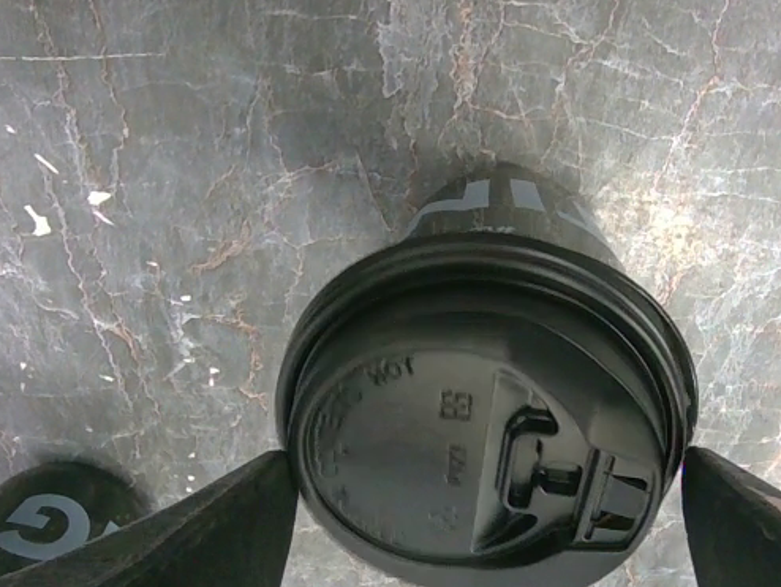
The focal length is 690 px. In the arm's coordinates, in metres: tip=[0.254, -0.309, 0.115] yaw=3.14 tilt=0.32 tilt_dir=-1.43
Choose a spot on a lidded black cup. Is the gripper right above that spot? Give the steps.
Lidded black cup: at (478, 439)
Where the gripper would land: (485, 460)
Gap right in the image ≈ -0.001 m
Gap up in the image ≈ 0.011 m
Image right, in the arm's axes = (cos(yaw), sin(yaw)) = (cos(3.14), sin(3.14)) = (-1.000, 0.002)
Image up, in the arm's axes = (-sin(yaw), cos(yaw)) = (-0.002, -1.000)
Move = gap right · image right + gap up · image up = -0.001 · (-1.000, 0.002) + 0.011 · (-0.002, -1.000) = (0.001, -0.011) m
Target = tip + move = (0.254, -0.309) + (0.001, -0.011) = (0.255, -0.320) m
Length of the move = √(0.001² + (-0.011)²) = 0.011 m
Lined up (within 0.02 m)? 0.011 < 0.02, so yes
